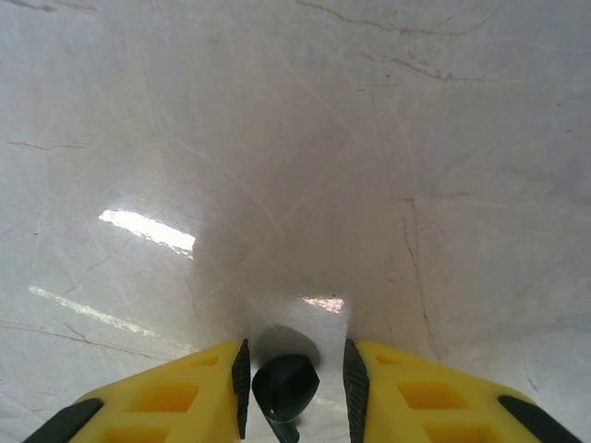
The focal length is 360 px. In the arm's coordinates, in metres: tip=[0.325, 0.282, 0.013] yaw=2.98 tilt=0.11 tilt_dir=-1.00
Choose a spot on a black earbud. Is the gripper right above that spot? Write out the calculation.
Black earbud: at (283, 388)
Where the gripper would land: (297, 359)
Error right in the picture ≈ -0.003 m
Error up in the picture ≈ -0.001 m
Picture right, in the arm's axes = (cos(yaw), sin(yaw)) = (cos(2.98), sin(2.98)) = (-0.987, 0.161)
Picture up, in the arm's axes = (-sin(yaw), cos(yaw)) = (-0.161, -0.987)
Move = error right × picture right + error up × picture up = -0.003 × (-0.987, 0.161) + (-0.001) × (-0.161, -0.987) = (0.003, 0.001) m
Goal = tip + move = (0.325, 0.282) + (0.003, 0.001) = (0.328, 0.283) m
Distance to move = √(0.003² + 0.001²) = 0.003 m
Lined up (within 0.02 m)? 0.003 < 0.02, so yes
